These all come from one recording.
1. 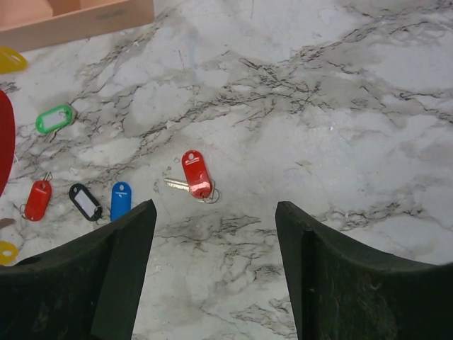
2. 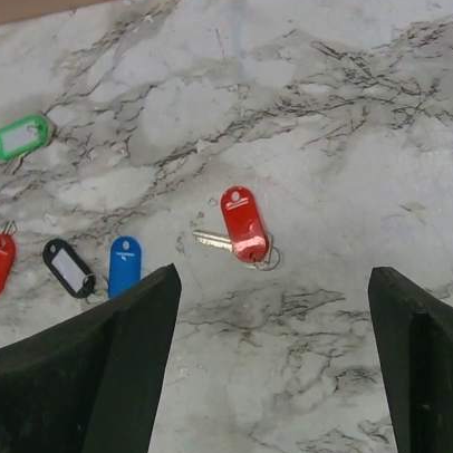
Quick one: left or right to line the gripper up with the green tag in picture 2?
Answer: Left.
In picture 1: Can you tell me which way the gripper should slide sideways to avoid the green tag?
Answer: Right.
